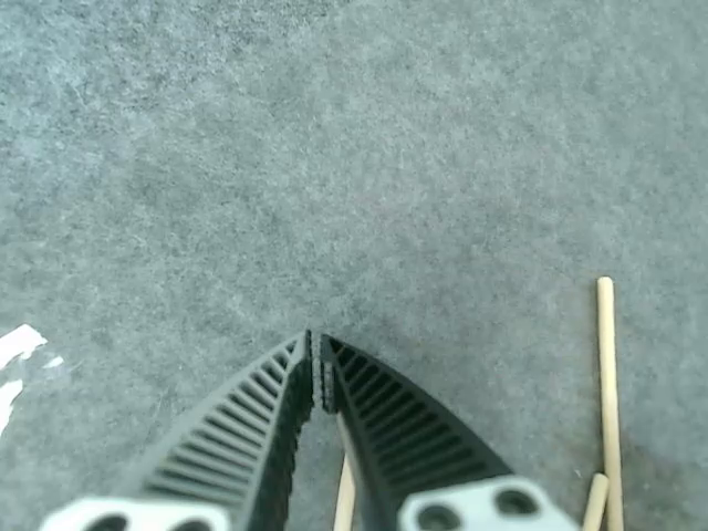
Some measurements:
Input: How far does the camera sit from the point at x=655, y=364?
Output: 21.6 cm.
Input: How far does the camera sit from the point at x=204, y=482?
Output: 8.3 cm.
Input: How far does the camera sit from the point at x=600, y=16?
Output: 22.4 cm.
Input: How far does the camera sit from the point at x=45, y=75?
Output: 15.9 cm.
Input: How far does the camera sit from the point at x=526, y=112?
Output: 20.9 cm.
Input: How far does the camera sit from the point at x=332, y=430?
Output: 17.4 cm.
